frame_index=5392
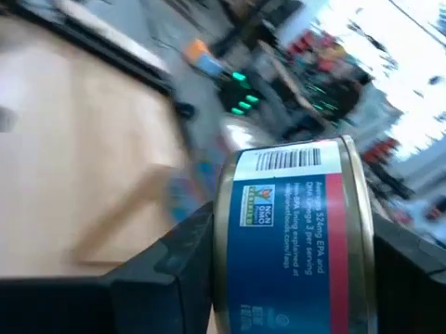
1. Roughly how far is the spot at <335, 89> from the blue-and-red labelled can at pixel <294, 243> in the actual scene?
Approximately 3.83 m.
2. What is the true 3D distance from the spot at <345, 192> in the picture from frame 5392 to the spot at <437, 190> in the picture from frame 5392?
Approximately 4.10 m.
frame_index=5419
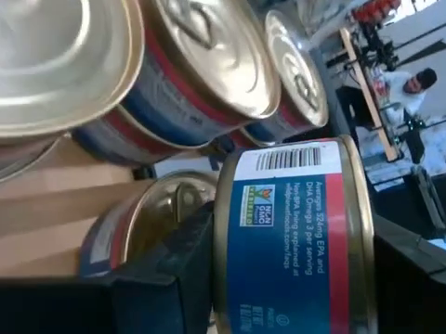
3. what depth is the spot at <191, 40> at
Approximately 0.12 m.
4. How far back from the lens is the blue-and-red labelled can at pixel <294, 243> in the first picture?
Approximately 0.08 m.
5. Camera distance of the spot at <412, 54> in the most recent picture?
Approximately 3.15 m.
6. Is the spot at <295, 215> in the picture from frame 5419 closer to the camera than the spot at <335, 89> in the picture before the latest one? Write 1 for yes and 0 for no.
1
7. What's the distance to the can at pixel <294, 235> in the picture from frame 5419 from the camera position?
Approximately 0.08 m.
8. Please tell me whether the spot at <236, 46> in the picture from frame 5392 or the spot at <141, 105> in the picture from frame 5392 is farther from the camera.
The spot at <236, 46> in the picture from frame 5392.
